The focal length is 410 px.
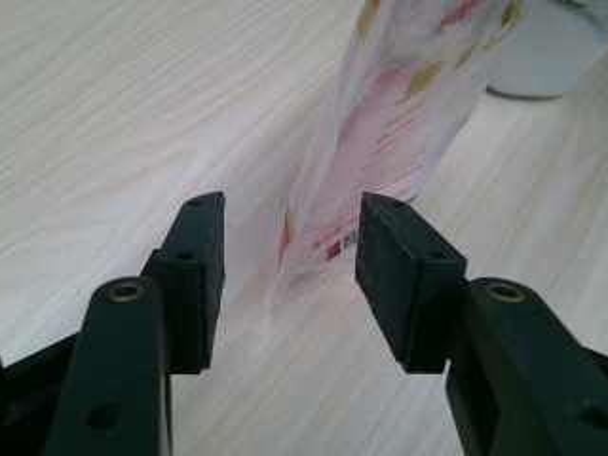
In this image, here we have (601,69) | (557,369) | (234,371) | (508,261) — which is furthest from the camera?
(601,69)

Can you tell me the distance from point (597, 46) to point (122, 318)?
1.029 feet

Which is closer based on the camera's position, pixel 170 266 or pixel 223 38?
pixel 170 266

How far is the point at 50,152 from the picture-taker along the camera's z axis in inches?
8.21

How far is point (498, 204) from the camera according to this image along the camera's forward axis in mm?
243

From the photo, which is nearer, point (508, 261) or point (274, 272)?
point (274, 272)

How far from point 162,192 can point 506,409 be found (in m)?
0.185

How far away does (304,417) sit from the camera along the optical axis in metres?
0.167

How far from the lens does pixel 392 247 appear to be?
0.089 metres

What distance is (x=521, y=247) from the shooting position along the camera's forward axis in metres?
0.230

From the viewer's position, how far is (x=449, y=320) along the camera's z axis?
0.083 m

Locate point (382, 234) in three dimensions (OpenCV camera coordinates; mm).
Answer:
(17, 1, 94)

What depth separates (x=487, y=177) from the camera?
0.252m

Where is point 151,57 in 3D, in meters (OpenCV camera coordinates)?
(-0.099, -0.110, 0.258)

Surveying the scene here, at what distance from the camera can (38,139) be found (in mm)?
211

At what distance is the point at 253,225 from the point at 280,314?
0.048 metres

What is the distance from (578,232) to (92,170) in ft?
0.876

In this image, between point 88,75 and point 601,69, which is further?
point 601,69

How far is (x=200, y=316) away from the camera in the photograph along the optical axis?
81 mm

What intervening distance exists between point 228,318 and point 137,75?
166mm

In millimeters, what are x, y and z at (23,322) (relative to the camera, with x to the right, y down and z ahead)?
(-119, 40, 164)

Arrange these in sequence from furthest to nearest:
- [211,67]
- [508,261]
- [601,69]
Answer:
[601,69], [211,67], [508,261]

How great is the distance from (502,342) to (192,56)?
0.260 meters
